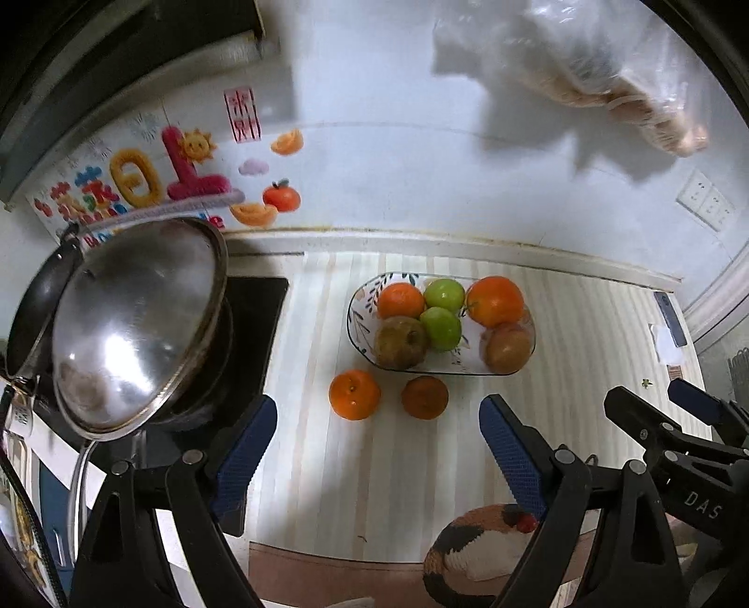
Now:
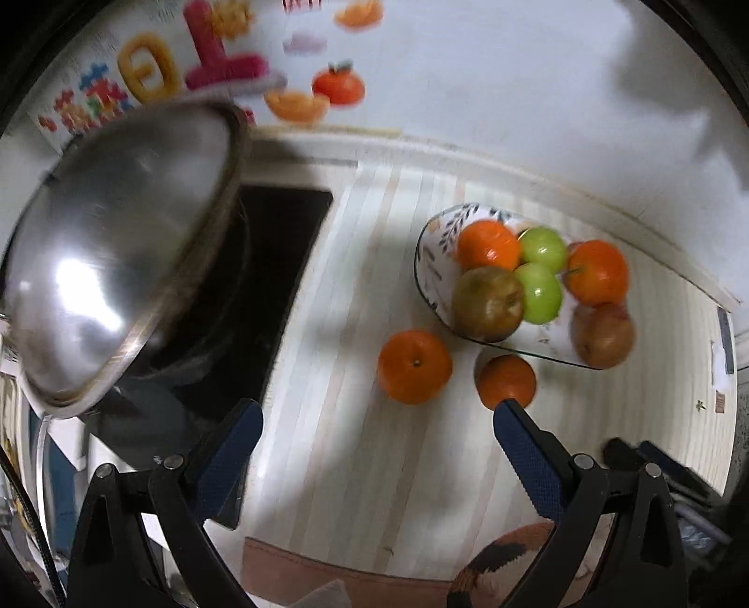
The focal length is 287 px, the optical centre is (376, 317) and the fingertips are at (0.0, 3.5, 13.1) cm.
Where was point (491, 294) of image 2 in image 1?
[395, 337]
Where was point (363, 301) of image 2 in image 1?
[317, 355]
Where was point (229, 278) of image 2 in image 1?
[223, 348]
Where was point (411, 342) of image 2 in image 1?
[347, 377]
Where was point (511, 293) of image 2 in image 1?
[409, 334]
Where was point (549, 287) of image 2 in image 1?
[447, 322]
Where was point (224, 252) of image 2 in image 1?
[218, 329]
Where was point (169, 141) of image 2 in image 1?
[173, 256]
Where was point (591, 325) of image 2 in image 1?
[490, 342]
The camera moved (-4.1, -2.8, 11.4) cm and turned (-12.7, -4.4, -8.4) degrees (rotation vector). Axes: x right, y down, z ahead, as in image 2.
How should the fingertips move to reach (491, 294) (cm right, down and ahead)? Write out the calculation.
In image 1: (395, 337)
Lens distortion: too large to triangulate
Depth ~ 21.0 cm
Right of the camera ~ 8.9 cm
Down from the camera ~ -1.7 cm
From the fingertips = (right, down, depth) - fingertips = (8.9, -1.7, 21.0) - (0.0, 3.5, 13.1) = (8.9, -5.2, 7.9) cm
Is that point where the fingertips would close? no
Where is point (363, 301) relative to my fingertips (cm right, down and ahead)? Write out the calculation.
In image 1: (317, 355)
Lens distortion: too large to triangulate
Depth ~ 28.9 cm
Right of the camera = (x - centre x) * depth / focal length = (363 - 376) * 28.9 / 287 = -1.3 cm
Down from the camera = (y - centre y) * depth / focal length = (301 - 317) * 28.9 / 287 = -1.6 cm
From the fingertips = (right, down, depth) - fingertips = (-1.3, -1.6, 28.9) - (0.0, 3.5, 13.1) = (-1.3, -5.1, 15.8) cm
Is that point where the fingertips would close? no
